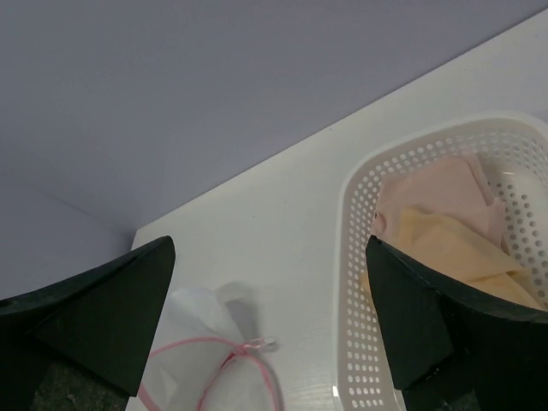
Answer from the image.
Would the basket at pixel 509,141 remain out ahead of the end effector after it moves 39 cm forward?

nope

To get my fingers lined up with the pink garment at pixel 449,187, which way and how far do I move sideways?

Roughly 0.203 m right.

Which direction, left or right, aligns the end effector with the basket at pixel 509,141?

Pretty sure it's right.

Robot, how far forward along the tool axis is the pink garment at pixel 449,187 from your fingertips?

About 0.188 m, forward only.

